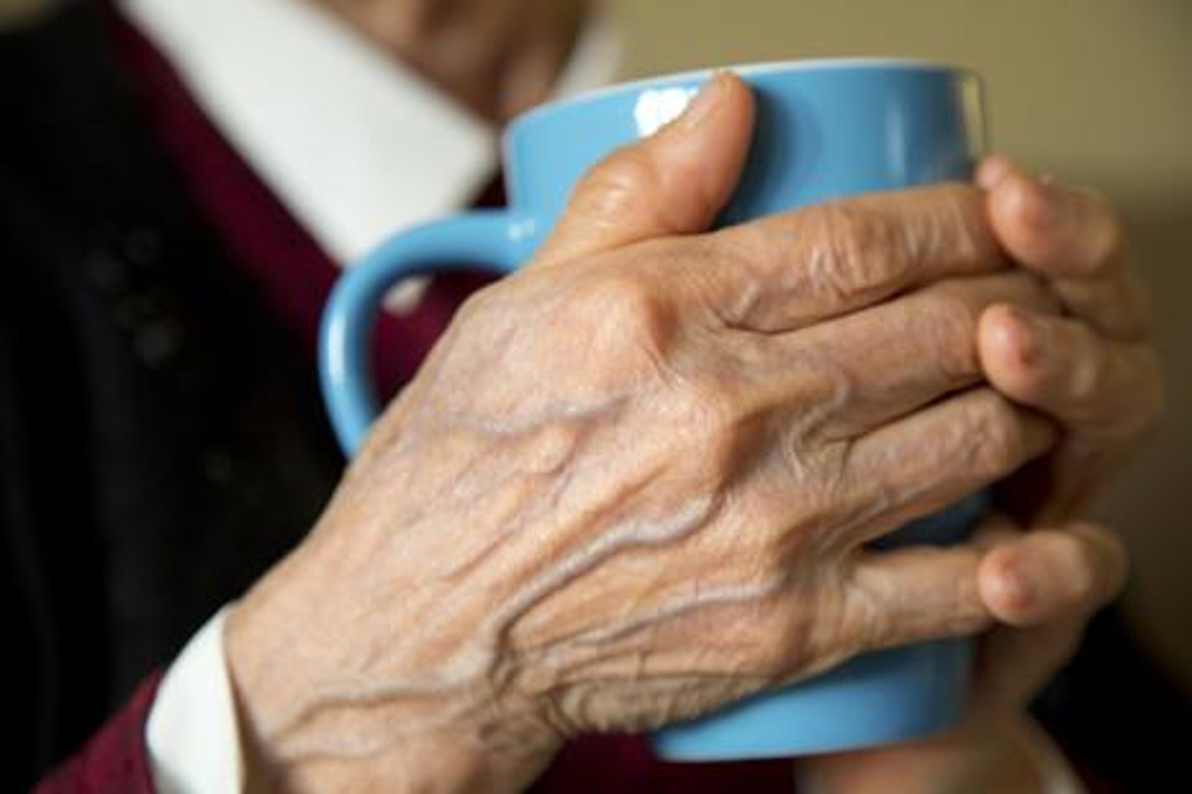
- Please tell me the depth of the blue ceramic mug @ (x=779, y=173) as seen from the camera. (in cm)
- 34.5 centimeters.
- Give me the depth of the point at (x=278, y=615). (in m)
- 0.378 meters.
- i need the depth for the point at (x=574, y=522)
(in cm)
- 34.9 centimeters.
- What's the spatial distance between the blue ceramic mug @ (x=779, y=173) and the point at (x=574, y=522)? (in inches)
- 2.6 inches.
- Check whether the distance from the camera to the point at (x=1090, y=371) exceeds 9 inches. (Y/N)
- Y.
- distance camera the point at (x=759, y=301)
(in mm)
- 344 millimeters.
